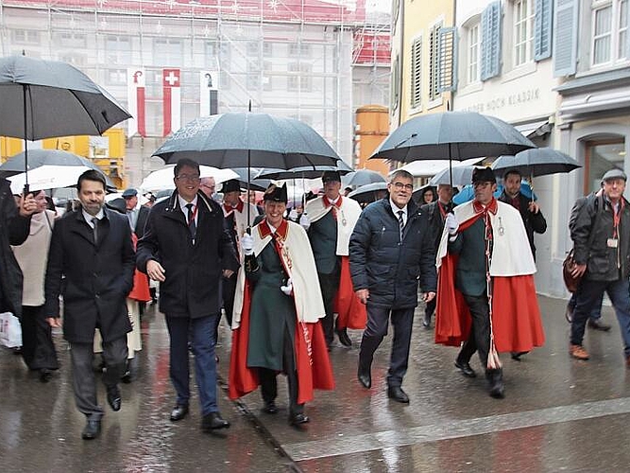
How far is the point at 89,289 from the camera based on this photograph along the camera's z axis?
16.3 feet

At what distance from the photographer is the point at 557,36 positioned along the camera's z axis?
1170 cm

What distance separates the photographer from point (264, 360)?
5218 millimetres

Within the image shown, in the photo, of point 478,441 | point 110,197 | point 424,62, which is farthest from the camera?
point 424,62

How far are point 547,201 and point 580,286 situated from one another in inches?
214

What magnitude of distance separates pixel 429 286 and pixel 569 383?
1.73m

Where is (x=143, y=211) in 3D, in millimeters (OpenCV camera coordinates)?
(-2379, -346, 10014)

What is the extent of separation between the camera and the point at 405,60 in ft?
68.0

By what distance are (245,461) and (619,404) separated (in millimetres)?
3069

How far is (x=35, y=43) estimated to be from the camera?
3130 centimetres

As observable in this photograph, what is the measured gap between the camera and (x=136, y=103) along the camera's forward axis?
103 feet

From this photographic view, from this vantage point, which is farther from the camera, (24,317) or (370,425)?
(24,317)

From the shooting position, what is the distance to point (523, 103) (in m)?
13.0

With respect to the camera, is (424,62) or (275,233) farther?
(424,62)

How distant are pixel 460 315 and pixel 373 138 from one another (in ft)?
78.7

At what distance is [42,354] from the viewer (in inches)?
259

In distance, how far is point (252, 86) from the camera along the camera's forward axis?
109 ft

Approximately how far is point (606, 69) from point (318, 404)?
7594mm

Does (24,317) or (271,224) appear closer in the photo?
(271,224)

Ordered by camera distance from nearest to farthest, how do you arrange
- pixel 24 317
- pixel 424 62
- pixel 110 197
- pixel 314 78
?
pixel 24 317
pixel 110 197
pixel 424 62
pixel 314 78

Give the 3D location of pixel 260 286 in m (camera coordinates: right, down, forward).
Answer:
(-0.40, 0.36, 5.27)

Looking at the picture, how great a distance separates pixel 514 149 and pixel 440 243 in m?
1.14

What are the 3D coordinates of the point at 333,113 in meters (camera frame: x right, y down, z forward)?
(0.89, -5.73, 33.84)
